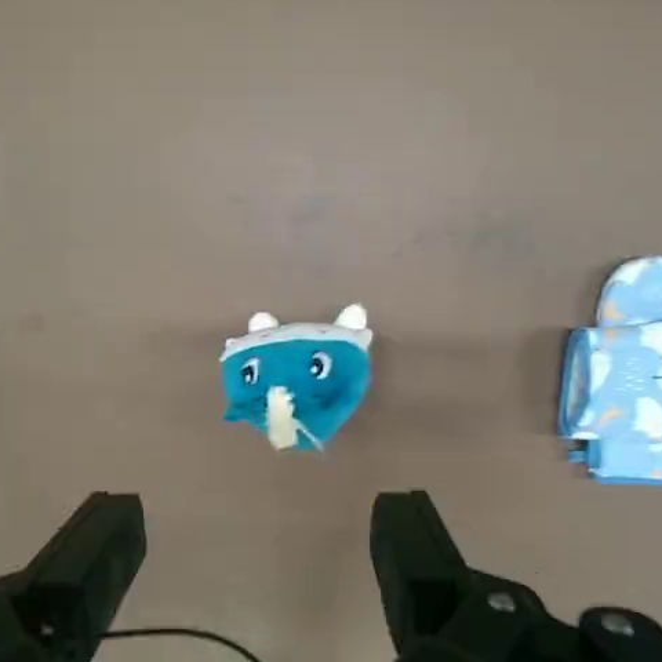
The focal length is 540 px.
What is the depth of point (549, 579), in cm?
66.5
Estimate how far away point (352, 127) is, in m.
0.586
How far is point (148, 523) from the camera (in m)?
0.677
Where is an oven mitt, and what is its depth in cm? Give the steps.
Pixel: (646, 403)
Edge pixels: (646, 258), (646, 482)
Size in the image = 482 - 258 = 224 px
True size: about 25.9 cm
Depth = focal length * true size / size in the image = 540 * 25.9 / 224 = 62.4 cm
